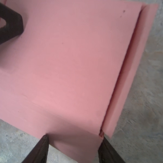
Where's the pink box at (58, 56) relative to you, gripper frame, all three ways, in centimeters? left by 1.0; up by 7.4; forward by 2.4
